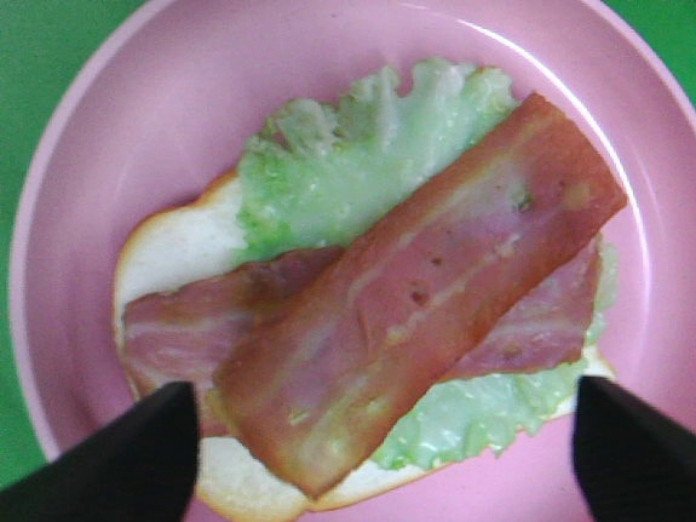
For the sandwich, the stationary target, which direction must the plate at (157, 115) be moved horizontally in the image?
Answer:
right
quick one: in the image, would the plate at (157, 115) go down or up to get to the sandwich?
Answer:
down
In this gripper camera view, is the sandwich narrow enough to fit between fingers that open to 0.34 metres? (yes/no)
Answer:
Yes
